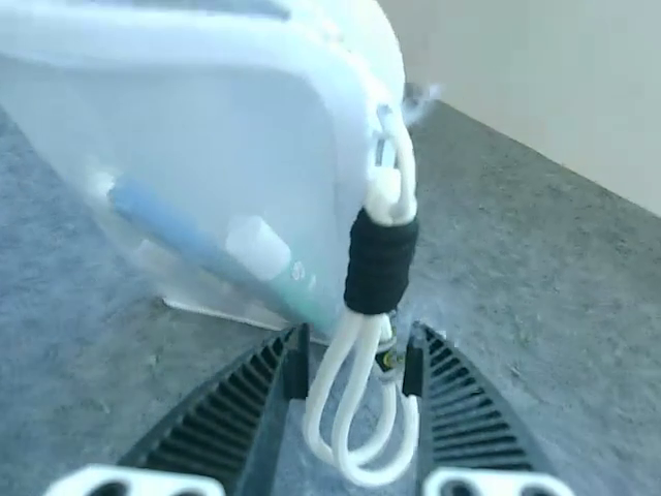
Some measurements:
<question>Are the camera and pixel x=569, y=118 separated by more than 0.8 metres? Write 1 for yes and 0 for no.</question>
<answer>0</answer>
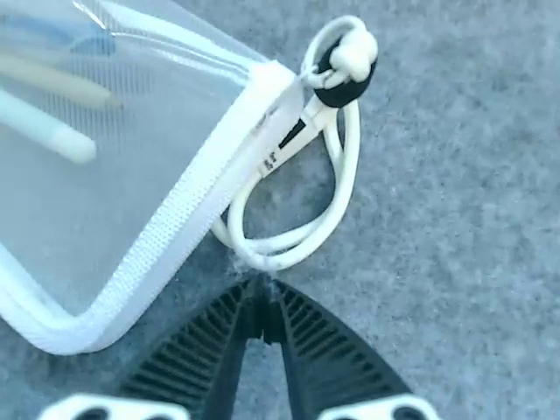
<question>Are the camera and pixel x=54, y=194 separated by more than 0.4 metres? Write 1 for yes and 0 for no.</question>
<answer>0</answer>
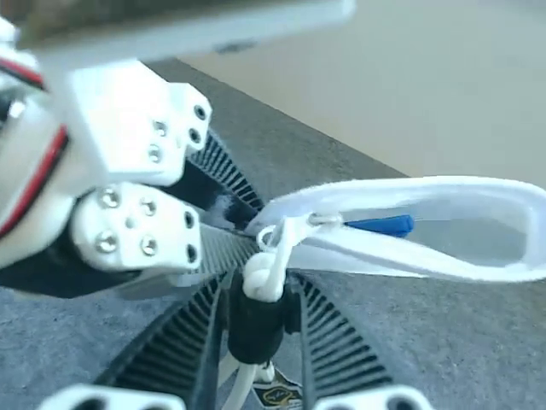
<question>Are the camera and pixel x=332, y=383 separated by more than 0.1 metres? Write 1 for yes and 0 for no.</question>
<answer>0</answer>
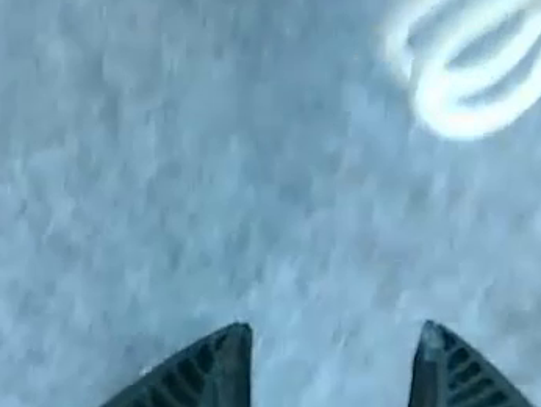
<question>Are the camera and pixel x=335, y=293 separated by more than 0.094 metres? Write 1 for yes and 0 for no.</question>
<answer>1</answer>
